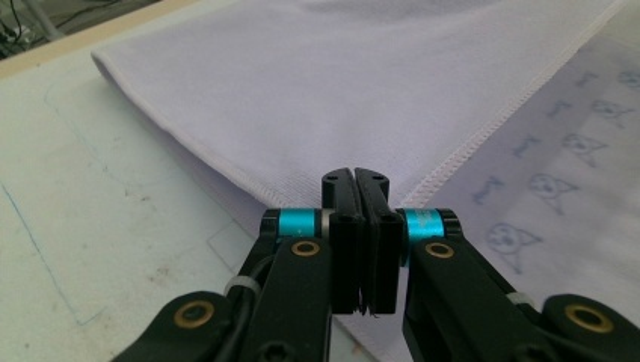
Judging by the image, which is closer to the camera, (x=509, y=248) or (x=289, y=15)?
(x=509, y=248)

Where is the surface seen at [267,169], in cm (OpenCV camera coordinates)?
(-3.2, -0.7, 20.3)

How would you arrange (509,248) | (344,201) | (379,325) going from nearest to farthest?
1. (344,201)
2. (379,325)
3. (509,248)

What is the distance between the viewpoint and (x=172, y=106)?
24.7 cm

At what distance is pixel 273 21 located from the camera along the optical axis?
1.037 ft

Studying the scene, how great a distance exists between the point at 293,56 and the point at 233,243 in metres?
0.173

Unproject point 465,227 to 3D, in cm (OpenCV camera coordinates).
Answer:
(8.4, 2.6, 18.8)

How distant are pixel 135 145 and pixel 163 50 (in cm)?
10.9

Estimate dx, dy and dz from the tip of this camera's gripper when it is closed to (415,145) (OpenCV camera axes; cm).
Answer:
(4.8, -2.9, 8.5)

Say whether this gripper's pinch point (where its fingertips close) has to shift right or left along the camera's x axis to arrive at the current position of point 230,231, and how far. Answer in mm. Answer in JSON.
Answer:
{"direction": "left", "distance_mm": 62}

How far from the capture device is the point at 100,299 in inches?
6.61

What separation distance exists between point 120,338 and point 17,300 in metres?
0.063

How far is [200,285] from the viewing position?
17.1 centimetres

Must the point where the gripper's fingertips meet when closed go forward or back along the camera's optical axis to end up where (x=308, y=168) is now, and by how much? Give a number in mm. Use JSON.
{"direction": "forward", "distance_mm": 85}

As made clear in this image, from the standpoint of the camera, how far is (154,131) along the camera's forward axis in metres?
0.242

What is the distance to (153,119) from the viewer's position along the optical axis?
0.234 m

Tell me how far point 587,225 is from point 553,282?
1.90 inches

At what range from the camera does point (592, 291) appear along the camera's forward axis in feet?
0.542

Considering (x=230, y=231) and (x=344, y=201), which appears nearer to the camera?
(x=344, y=201)

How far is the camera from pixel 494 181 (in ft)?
0.680

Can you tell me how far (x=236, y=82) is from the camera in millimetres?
266

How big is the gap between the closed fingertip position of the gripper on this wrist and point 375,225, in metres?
0.032

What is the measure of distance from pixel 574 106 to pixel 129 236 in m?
0.324

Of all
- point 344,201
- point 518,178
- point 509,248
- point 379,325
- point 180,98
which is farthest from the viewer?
point 180,98

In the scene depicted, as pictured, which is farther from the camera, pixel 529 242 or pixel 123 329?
pixel 529 242

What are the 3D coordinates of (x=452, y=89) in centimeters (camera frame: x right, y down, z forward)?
(9.2, -6.4, 22.9)

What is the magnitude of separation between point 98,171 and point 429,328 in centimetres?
23.2
